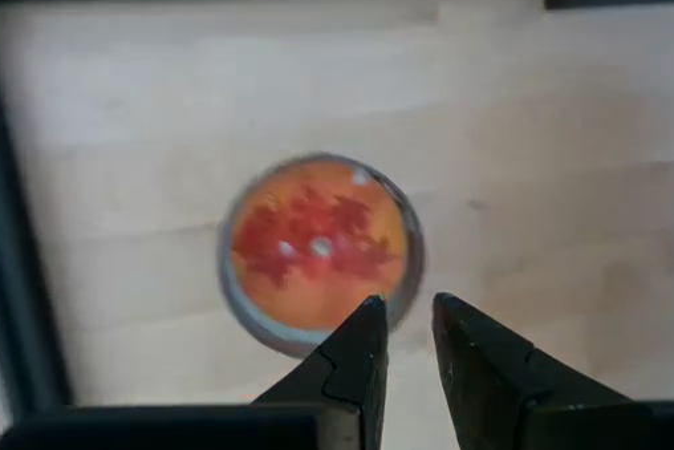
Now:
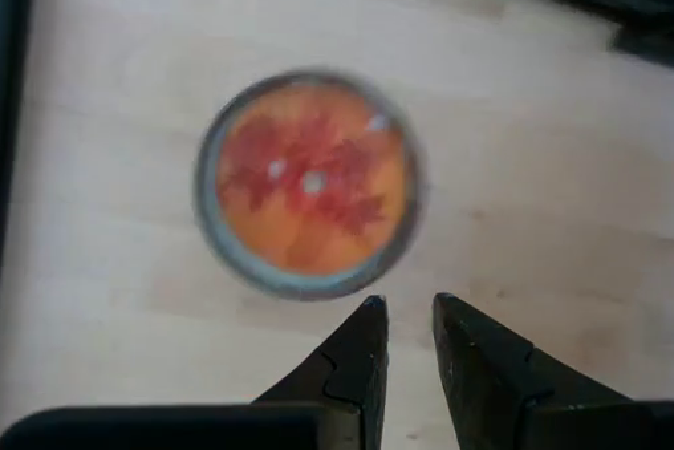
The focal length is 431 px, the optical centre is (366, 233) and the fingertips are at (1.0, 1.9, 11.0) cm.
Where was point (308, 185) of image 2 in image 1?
[318, 251]
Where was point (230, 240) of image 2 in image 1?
[266, 321]
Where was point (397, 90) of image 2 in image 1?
[371, 120]
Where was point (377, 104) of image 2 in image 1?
[352, 161]
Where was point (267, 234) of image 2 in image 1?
[297, 305]
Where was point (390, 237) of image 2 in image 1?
[405, 268]
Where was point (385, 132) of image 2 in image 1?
[368, 182]
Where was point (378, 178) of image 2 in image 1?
[377, 223]
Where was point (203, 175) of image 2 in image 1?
[225, 274]
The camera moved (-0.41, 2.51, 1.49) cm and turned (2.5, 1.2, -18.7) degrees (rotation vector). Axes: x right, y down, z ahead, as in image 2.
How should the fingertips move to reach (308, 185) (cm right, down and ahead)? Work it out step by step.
Match in image 1: (318, 251)
Lens distortion: small
Without the rotation = (318, 251) rotated by (-2.5, -1.2, 18.7) degrees = (303, 252)
Disparity in y = 252 - 185 = 67 px
Pixels from centre = 252 - 233 = 19 px
Depth = (focal length * move down - pixels from centre * move ahead) / disparity = (431 * 2.51 - 19 * 1.49) / 67 = (1081.81 - 28.31) / 67 = 1053.5 / 67 = 15.7 cm
Right of the camera = (x - centre x) * depth / focal length = (308 - 366) * 15.7 / 431 = -2.1 cm
Down from the camera = (y - centre y) * depth / focal length = (185 - 233) * 15.7 / 431 = -1.7 cm
Offset = (right, down, depth) - fingertips = (-2.1, -1.7, 15.7) - (1.0, 1.9, 11.0) = (-3.1, -3.6, 4.7) cm
Would closing now pinch that exact spot? no
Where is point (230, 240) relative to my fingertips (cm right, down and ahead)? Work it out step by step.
Match in image 1: (266, 321)
Lens distortion: small
Without the rotation = (266, 321) rotated by (-2.5, -1.2, 18.7) degrees = (229, 302)
Disparity in y = 302 - 240 = 62 px
Pixels from centre = 302 - 233 = 69 px
Depth = (focal length * move down - pixels from centre * move ahead) / disparity = (431 * 2.51 - 69 * 1.49) / 62 = (1081.81 - 102.81) / 62 = 979 / 62 = 15.8 cm
Right of the camera = (x - centre x) * depth / focal length = (230 - 366) * 15.8 / 431 = -5.0 cm
Down from the camera = (y - centre y) * depth / focal length = (240 - 233) * 15.8 / 431 = 0.3 cm
Offset = (right, down, depth) - fingertips = (-5.0, 0.3, 15.8) - (1.0, 1.9, 11.0) = (-6.0, -1.6, 4.8) cm
Would closing now pinch that exact spot? no
